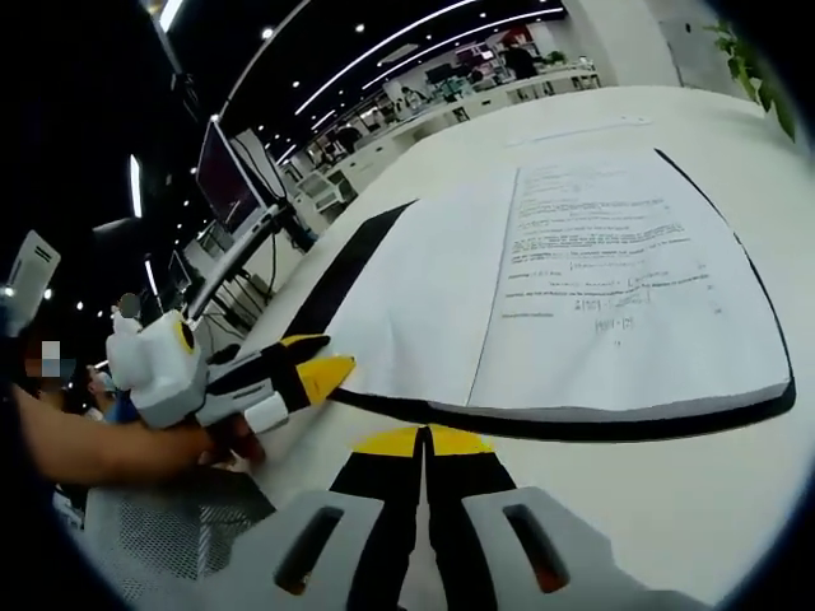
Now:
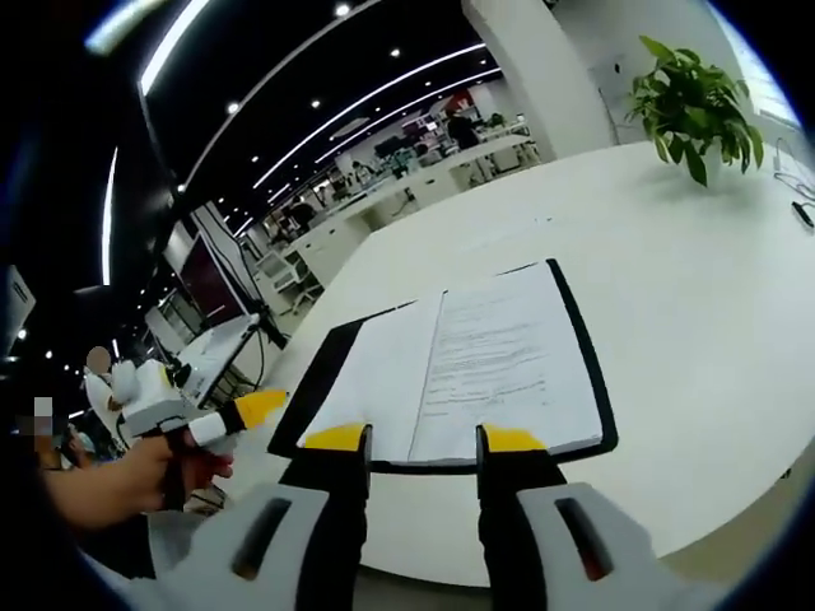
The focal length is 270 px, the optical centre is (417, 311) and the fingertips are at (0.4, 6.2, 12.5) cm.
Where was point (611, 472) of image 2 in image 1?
out of view
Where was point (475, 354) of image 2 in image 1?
[584, 227]
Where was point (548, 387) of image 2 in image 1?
[714, 285]
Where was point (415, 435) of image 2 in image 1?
[485, 352]
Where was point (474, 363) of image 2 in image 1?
[585, 239]
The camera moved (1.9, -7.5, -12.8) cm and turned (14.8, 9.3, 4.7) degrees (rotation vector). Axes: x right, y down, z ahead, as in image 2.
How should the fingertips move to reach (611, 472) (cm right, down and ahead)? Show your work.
Same point in image 1: out of view, so can't triangulate
Estimated depth ~ 14.4 cm
Right of the camera ~ 15.5 cm
Down from the camera ~ 12.9 cm
Offset = (right, down, depth) - fingertips = (15.5, 12.9, 14.4) - (0.4, 6.2, 12.5) = (15.1, 6.7, 1.9) cm
Between the fingers? no
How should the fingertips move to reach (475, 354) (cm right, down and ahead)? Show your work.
Same point in image 1: (584, 227)
Lens distortion: too large to triangulate
Estimated depth ~ 31.7 cm
Right of the camera ~ 7.0 cm
Down from the camera ~ 5.2 cm
Offset = (right, down, depth) - fingertips = (7.0, 5.2, 31.7) - (0.4, 6.2, 12.5) = (6.6, -1.0, 19.2) cm
Between the fingers? no
